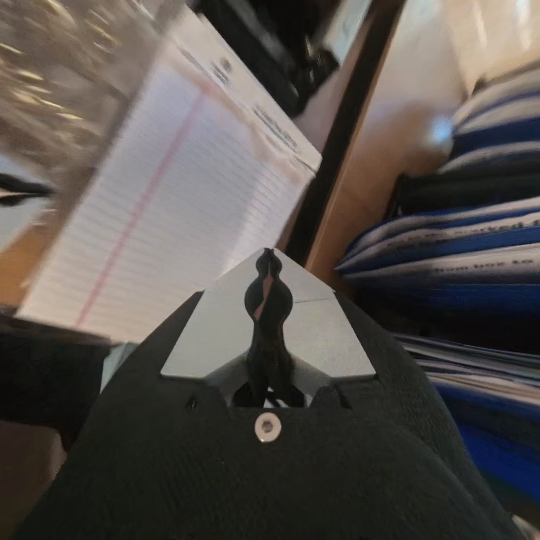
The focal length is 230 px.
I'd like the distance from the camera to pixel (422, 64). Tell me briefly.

About 13.7 in.

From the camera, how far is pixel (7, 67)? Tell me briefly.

About 4.6 in from the camera.

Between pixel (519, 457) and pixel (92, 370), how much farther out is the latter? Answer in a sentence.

Pixel (92, 370) is 22.4 in farther back.

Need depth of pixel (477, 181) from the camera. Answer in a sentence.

I'd say 10.0 in.

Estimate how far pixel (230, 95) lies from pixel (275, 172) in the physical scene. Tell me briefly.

About 2.3 in apart.

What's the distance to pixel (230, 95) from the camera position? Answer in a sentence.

That's 6.0 in.

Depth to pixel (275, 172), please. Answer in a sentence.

Pixel (275, 172) sits about 7.2 in away.

